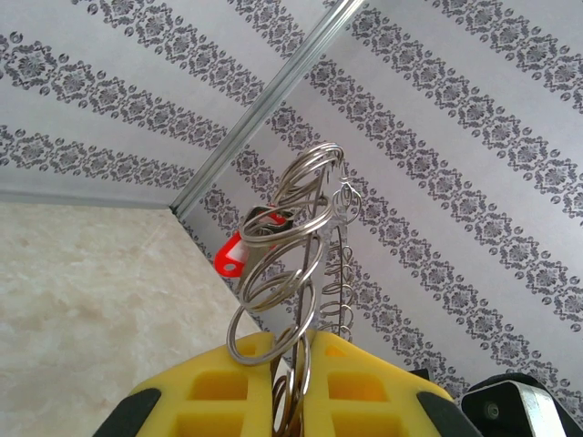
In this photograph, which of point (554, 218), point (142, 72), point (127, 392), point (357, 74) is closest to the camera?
point (127, 392)

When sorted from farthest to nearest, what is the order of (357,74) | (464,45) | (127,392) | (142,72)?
(357,74), (464,45), (142,72), (127,392)

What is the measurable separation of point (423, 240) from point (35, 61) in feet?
2.287

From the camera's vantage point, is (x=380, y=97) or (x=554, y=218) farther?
(x=380, y=97)

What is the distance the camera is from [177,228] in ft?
2.741

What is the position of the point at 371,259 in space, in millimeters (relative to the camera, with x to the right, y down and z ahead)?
(180, 79, 755)

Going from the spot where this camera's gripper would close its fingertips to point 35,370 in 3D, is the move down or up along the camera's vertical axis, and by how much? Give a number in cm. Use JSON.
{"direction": "down", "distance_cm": 13.3}

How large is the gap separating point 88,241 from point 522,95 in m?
0.809

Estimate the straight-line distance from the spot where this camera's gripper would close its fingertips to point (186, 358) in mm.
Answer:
529

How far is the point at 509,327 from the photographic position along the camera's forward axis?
2.128 ft

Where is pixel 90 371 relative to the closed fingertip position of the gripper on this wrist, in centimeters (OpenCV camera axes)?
(-24.2, 15.2, 34.6)

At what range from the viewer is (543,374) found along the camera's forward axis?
62.7 cm

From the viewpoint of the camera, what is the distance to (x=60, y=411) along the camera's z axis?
0.385m

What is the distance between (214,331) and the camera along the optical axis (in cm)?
65.9

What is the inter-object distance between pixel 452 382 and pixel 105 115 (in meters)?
0.801

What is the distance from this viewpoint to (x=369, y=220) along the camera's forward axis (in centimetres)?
75.6

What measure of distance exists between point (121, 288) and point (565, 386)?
771 millimetres

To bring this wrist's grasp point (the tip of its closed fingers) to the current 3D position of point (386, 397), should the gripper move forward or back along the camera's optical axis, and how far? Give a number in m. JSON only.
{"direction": "back", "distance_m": 0.028}

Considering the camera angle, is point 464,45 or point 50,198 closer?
point 50,198

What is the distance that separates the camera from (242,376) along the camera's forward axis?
71 millimetres

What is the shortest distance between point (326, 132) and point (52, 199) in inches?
21.74

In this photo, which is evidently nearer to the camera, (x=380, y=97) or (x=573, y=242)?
(x=573, y=242)

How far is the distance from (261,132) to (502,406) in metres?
0.760

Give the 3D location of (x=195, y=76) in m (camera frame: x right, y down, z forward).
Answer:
(-0.168, -0.270, 0.666)

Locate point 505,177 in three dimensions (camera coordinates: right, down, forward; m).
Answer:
(0.404, -0.082, 0.653)

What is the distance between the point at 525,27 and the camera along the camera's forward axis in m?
0.645

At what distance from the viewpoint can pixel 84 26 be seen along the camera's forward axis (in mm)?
474
